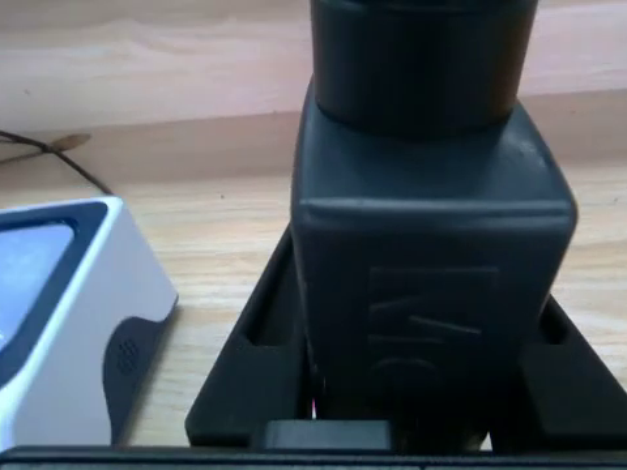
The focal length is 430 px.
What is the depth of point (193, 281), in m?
0.247
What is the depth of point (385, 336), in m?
0.066
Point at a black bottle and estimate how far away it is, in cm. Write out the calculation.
Location: (435, 206)
Edges: (291, 213), (575, 213)
Apparent span = 575 − 291 = 284 px
Physical span ≈ 3.6 cm
Distance from the camera = focal length × physical span / apparent span = 430 × 3.6 / 284 = 5.5 cm
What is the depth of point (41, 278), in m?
0.158
